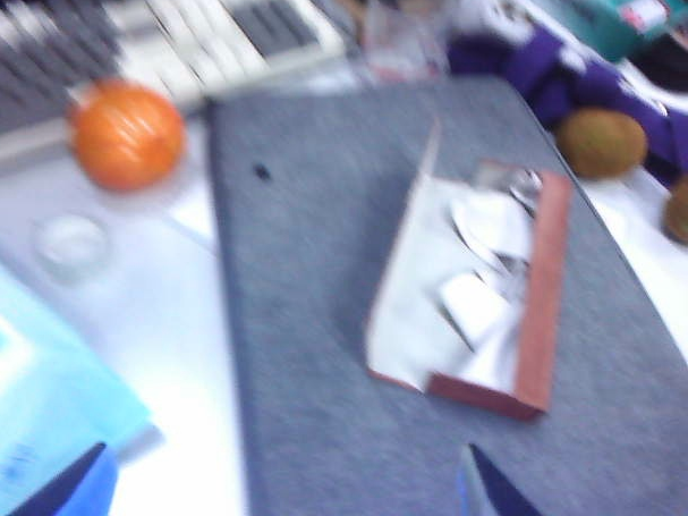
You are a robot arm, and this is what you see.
### For the gripper to line up with the keyboard at (197, 36), what vertical move in the gripper frame is needed? [m] Leave out the unit. Use signs: + is up.
0.020

### Compute the distance along the gripper's forward axis from the finger tips to the keyboard at (197, 36). [m] Leave out the unit.
0.414

### If the gripper were to line up with the keyboard at (197, 36), would it shift left or right?
left

